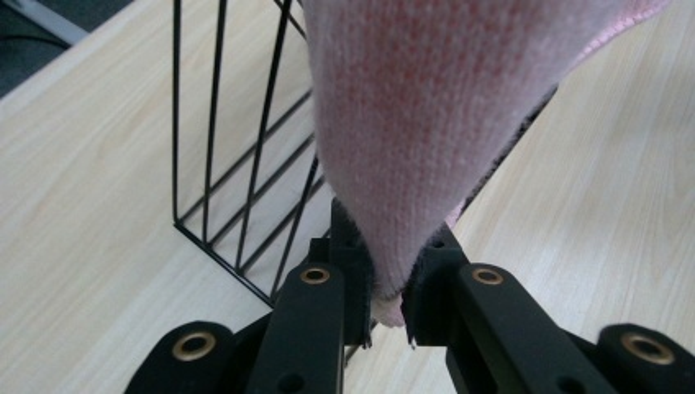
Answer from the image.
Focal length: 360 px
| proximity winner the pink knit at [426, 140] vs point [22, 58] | The pink knit at [426, 140] |
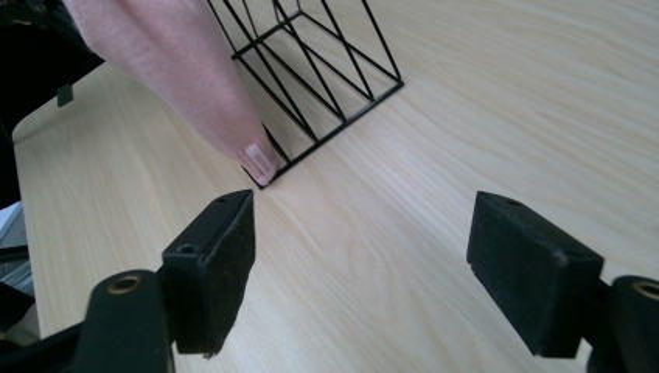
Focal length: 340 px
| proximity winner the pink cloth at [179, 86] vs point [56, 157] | The pink cloth at [179, 86] |
